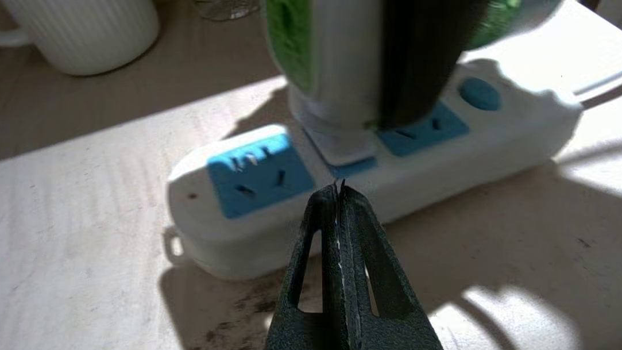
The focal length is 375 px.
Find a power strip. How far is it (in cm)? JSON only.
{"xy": [258, 189], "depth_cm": 14.5}
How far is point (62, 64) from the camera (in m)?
0.279
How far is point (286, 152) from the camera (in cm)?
15.3
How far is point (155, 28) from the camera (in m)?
0.296
